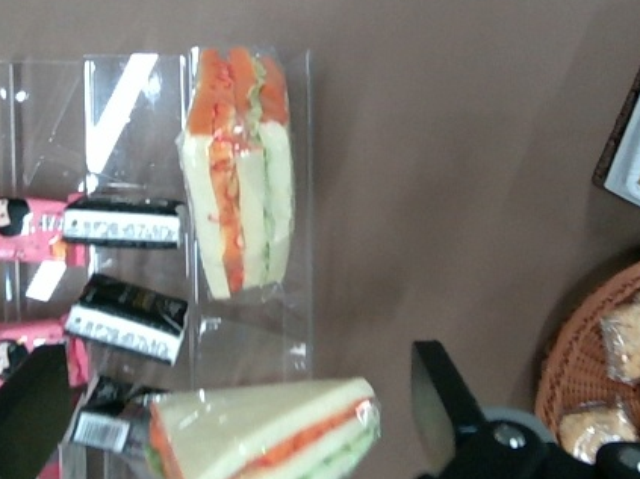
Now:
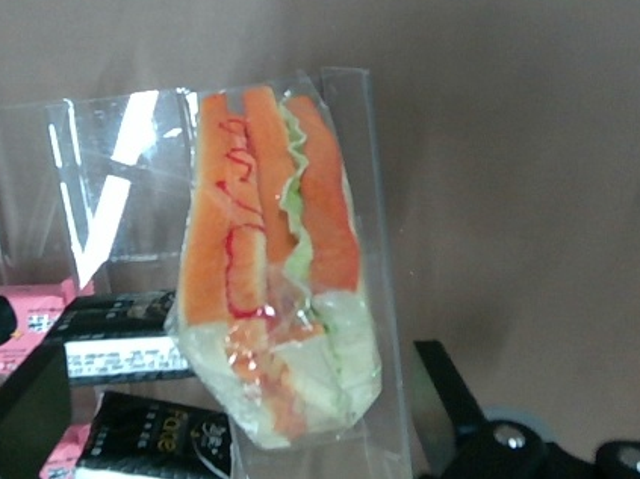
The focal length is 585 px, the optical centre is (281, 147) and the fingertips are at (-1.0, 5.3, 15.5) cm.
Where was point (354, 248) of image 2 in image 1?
[286, 118]
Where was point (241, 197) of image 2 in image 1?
[224, 94]
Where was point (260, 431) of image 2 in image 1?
[214, 261]
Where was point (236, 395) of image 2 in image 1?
[205, 215]
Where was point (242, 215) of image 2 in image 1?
[224, 100]
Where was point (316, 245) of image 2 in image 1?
[265, 109]
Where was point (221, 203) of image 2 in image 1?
[212, 93]
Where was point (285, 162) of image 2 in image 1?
[251, 81]
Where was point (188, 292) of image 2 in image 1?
[191, 124]
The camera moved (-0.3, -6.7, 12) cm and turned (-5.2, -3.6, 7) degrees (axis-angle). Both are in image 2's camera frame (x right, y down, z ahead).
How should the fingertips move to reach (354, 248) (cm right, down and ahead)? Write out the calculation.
Same point in image 1: (286, 118)
Lens distortion: small
With the camera's turn undone = (286, 118) rotated by (5.2, 3.6, -7) degrees = (316, 62)
Parallax in y = 62 - 248 = -186 px
Pixels from centre = 62 - 147 = -85 px
Depth = (focal length * move down - pixels from centre * move ahead) / parallax = (585 * (-6.7) - (-85) * 12) / (-186) = (-3919.5 - (-1020)) / (-186) = -2899.5 / (-186) = 15.6 cm
Right of the camera = (x - centre x) * depth / focal length = (354 - 281) * 15.6 / 585 = 1.9 cm
Down from the camera = (y - centre y) * depth / focal length = (248 - 147) * 15.6 / 585 = 2.7 cm
Offset = (right, down, depth) - fingertips = (1.9, 2.7, 15.6) - (-1.0, 5.3, 15.5) = (2.9, -2.6, 0.1) cm
Between the fingers? no
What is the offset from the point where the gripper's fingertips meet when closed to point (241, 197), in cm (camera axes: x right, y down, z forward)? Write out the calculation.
Same point in image 1: (224, 94)
Lens distortion: small
With the camera's turn undone = (224, 94) rotated by (5.2, 3.6, -7) degrees = (251, 46)
Parallax in y = 46 - 197 = -151 px
Pixels from centre = 46 - 147 = -101 px
Depth = (focal length * move down - pixels from centre * move ahead) / parallax = (585 * (-6.7) - (-101) * 12) / (-151) = (-3919.5 - (-1212)) / (-151) = -2707.5 / (-151) = 17.9 cm
Right of the camera = (x - centre x) * depth / focal length = (241 - 281) * 17.9 / 585 = -1.2 cm
Down from the camera = (y - centre y) * depth / focal length = (197 - 147) * 17.9 / 585 = 1.5 cm
Offset = (right, down, depth) - fingertips = (-1.2, 1.5, 17.9) - (-1.0, 5.3, 15.5) = (-0.2, -3.8, 2.4) cm
Between the fingers? no
